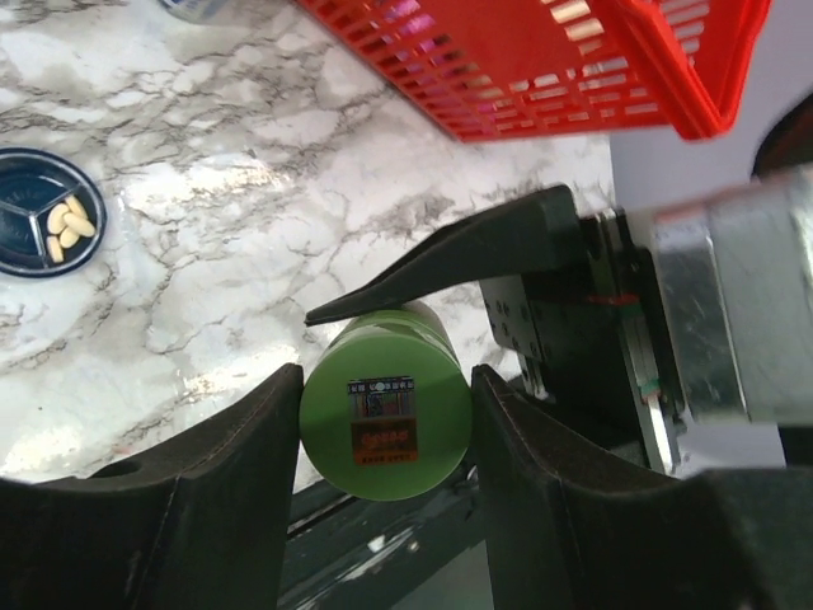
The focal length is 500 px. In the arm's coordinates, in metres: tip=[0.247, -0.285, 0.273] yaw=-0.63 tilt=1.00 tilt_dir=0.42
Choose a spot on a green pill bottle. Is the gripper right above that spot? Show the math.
Green pill bottle: at (385, 409)
Spot straight below the gripper: (388, 373)
Error right in the image ≈ -0.008 m
Error up in the image ≈ -0.008 m
Image right, in the arm's axes = (cos(yaw), sin(yaw)) = (cos(-0.63), sin(-0.63)) = (0.808, -0.589)
Image up, in the arm's axes = (-sin(yaw), cos(yaw)) = (0.589, 0.808)
Move = error right × image right + error up × image up = -0.008 × (0.808, -0.589) + (-0.008) × (0.589, 0.808) = (-0.011, -0.002) m
Goal = tip + move = (0.247, -0.285) + (-0.011, -0.002) = (0.236, -0.287) m
Length of the move = √((-0.011)² + (-0.002)²) = 0.011 m
Lined up (within 0.02 m)? 0.011 < 0.02, so yes
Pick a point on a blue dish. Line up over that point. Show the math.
Blue dish: at (38, 178)
Spot straight below the gripper: (388, 373)
Error right in the image ≈ -0.078 m
Error up in the image ≈ 0.089 m
Image right, in the arm's axes = (cos(yaw), sin(yaw)) = (cos(-0.63), sin(-0.63)) = (0.808, -0.589)
Image up, in the arm's axes = (-sin(yaw), cos(yaw)) = (0.589, 0.808)
Move = error right × image right + error up × image up = -0.078 × (0.808, -0.589) + 0.089 × (0.589, 0.808) = (-0.011, 0.118) m
Goal = tip + move = (0.247, -0.285) + (-0.011, 0.118) = (0.236, -0.167) m
Length of the move = √((-0.011)² + 0.118²) = 0.119 m
Lined up already (within 0.02 m)? 0.119 ≥ 0.02, so no
